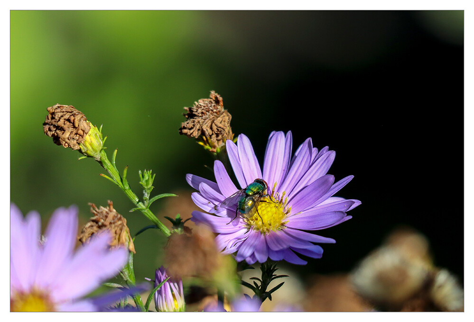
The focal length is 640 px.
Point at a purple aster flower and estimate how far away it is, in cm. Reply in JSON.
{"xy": [277, 208], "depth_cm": 12.4}
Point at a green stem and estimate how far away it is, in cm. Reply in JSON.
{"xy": [131, 193], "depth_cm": 11.4}
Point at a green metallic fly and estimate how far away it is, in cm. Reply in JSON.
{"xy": [247, 198], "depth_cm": 12.1}
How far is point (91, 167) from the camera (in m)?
0.144
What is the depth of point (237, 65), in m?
0.153
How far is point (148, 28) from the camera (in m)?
0.149
